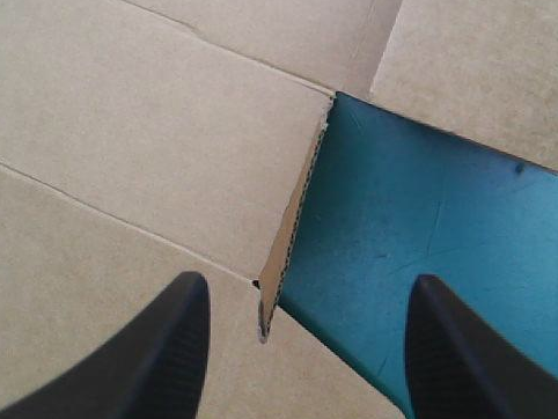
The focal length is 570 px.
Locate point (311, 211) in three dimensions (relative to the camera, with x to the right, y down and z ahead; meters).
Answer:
(0.016, 0.001, 0.277)

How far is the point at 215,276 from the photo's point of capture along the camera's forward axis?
0.951 ft

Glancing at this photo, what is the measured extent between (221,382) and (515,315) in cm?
14.5

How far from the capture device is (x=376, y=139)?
10.40 inches

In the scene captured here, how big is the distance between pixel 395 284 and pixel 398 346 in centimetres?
3.0

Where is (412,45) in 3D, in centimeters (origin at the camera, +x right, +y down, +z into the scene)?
(4.4, -5.4, 18.5)

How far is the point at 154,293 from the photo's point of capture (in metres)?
0.30

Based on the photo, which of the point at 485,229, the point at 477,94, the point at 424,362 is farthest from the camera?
the point at 485,229

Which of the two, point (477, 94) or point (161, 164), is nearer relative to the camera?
point (477, 94)

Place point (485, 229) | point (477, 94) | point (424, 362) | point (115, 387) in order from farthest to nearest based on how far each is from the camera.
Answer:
point (485, 229) > point (477, 94) > point (424, 362) > point (115, 387)

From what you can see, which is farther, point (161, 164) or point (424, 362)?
point (161, 164)

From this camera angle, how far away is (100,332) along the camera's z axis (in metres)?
0.31

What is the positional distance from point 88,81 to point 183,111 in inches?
2.11

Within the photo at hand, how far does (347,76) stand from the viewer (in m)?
0.26

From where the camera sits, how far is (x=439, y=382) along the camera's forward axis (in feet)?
0.33

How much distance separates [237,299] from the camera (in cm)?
28.9

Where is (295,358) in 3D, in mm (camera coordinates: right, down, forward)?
(8, 72, 286)

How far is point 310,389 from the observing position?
11.23 inches

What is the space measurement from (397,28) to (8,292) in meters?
0.25

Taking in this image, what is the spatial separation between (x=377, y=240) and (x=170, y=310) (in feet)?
0.60

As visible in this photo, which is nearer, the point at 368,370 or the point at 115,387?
the point at 115,387

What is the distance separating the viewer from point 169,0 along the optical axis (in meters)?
0.28

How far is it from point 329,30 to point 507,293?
145 mm
